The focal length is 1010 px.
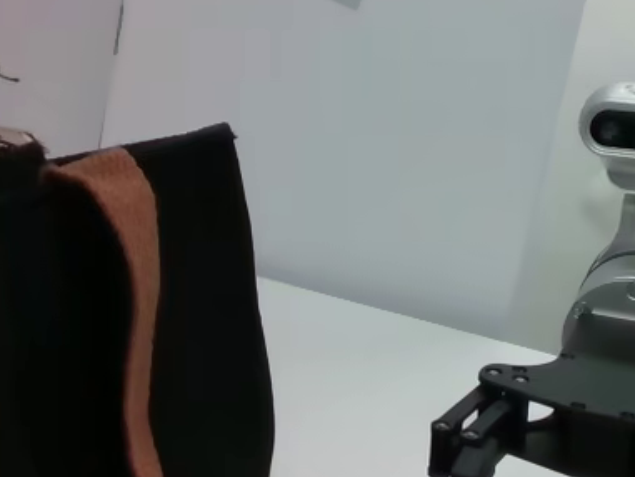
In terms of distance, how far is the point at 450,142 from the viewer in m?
0.883

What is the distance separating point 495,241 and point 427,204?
2.71 inches

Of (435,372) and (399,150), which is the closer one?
(435,372)

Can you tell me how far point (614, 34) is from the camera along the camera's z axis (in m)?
1.680

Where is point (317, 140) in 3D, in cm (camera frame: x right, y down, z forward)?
(0.0, -8.9, 92.0)

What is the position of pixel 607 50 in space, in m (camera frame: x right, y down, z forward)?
(0.488, -0.317, 1.683)

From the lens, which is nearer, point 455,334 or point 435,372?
point 435,372

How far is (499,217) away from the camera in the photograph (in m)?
0.883

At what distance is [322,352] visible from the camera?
739 millimetres

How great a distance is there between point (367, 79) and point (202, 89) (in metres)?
0.158

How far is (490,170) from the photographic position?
0.878 metres

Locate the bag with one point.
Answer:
[182,314]

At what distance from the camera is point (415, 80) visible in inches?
34.78

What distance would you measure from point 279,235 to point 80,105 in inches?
8.39

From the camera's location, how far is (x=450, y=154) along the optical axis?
0.885 m

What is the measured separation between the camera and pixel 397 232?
0.913m

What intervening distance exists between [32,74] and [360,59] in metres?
0.274
